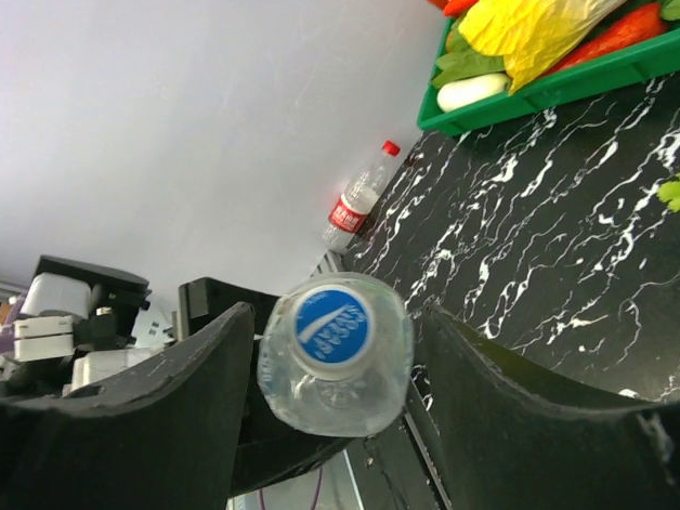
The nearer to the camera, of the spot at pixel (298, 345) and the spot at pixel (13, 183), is the spot at pixel (298, 345).
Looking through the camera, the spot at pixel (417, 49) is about 72.0 cm away.
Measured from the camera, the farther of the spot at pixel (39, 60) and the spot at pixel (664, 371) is the spot at pixel (39, 60).
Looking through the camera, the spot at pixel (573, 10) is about 42.1 cm away.
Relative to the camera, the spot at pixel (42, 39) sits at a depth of 60.2 cm.
